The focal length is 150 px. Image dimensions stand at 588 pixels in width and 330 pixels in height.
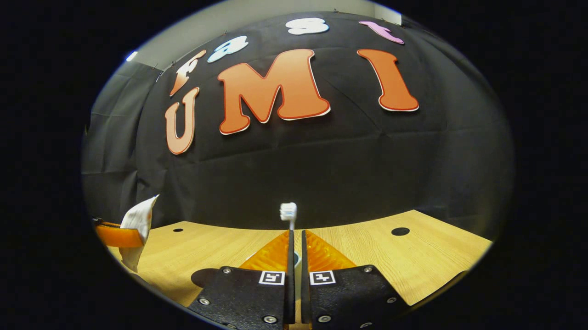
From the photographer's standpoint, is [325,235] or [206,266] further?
[325,235]

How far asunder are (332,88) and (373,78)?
0.145 m

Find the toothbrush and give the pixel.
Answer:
(289,215)

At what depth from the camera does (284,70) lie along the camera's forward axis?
0.361 m

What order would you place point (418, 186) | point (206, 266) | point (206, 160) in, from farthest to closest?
point (206, 160)
point (418, 186)
point (206, 266)

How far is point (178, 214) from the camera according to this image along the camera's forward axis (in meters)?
0.572

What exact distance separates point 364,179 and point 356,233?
17.8 centimetres

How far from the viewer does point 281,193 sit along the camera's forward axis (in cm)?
44.4

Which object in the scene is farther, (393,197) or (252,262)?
(393,197)

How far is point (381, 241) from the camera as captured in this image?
0.264 m

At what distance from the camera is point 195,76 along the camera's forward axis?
0.416 m

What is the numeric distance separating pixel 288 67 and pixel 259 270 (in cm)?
52.5

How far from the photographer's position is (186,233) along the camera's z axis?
1.318 ft

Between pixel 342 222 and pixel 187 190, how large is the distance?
25.18 inches

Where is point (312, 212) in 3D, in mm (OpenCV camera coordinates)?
(52, 154, 439)

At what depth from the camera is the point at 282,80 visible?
1.211 feet

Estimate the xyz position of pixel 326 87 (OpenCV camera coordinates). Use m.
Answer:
(0.088, -0.263, 0.353)

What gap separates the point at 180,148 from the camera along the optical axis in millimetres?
480
